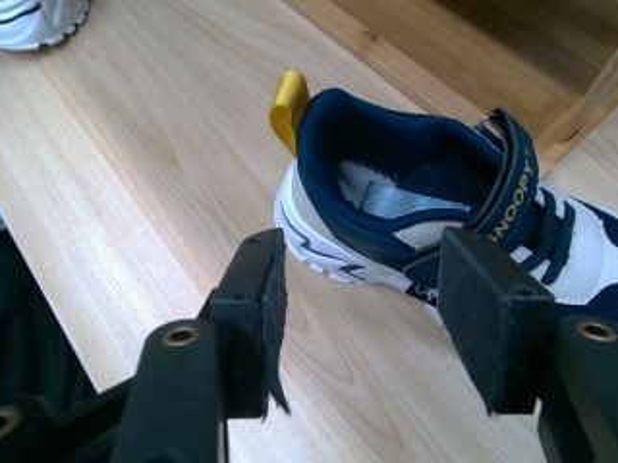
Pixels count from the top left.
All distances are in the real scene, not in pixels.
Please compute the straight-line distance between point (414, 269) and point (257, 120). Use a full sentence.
Between point (414, 269) and point (257, 120), the distance is 18.6 centimeters.
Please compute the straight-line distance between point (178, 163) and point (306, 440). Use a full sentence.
Between point (178, 163) and point (306, 440), the distance is 20.5 centimeters.
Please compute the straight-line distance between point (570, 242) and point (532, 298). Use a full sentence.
Between point (570, 242) and point (532, 298), the distance is 14.8 centimeters.
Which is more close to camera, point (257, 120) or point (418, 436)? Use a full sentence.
Comparing point (257, 120) with point (418, 436), the nearer to the camera is point (418, 436).
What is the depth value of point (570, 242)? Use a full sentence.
Point (570, 242) lies at roughly 18.9 centimeters from the camera.
